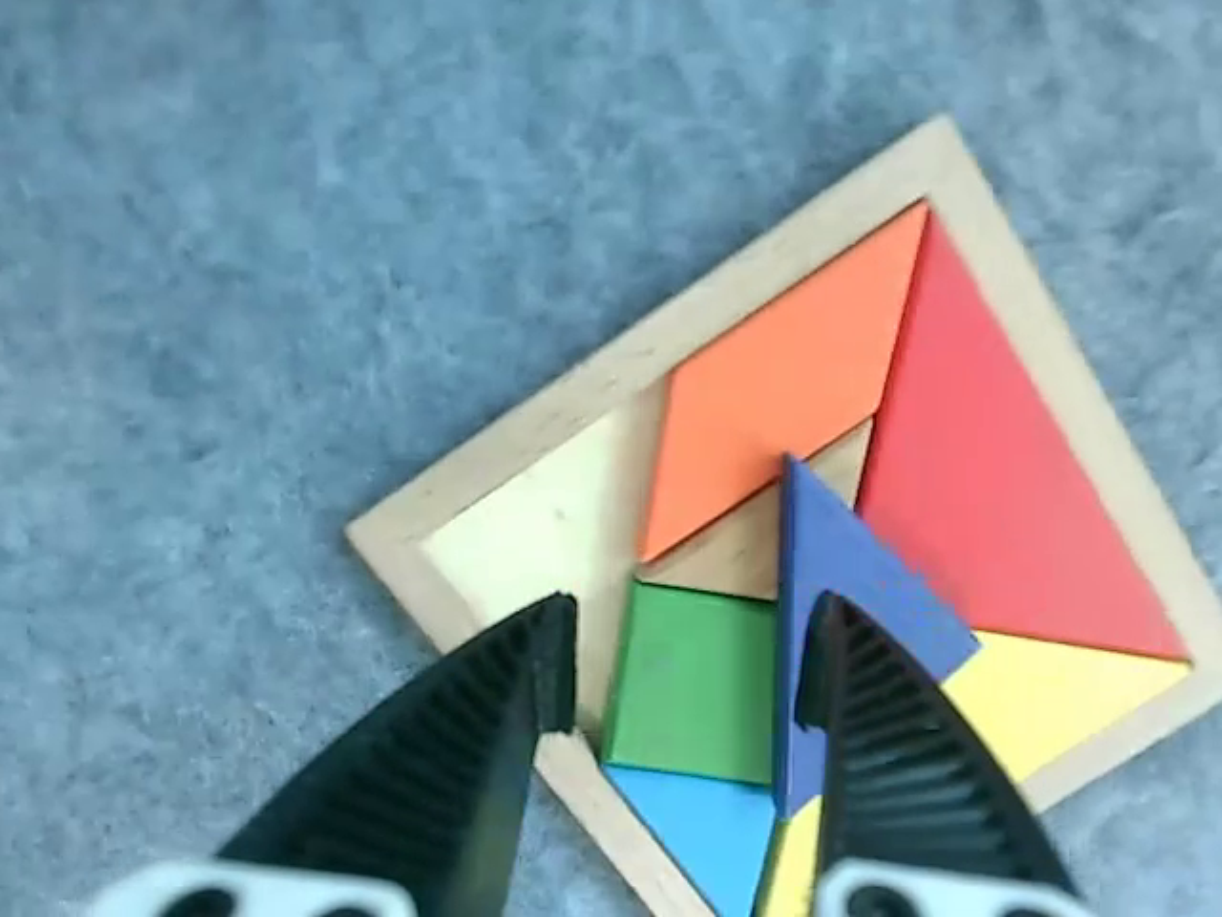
To fit around the green square, the fingers should spread 3 cm.
The green square appears at a camera distance of 15 cm.
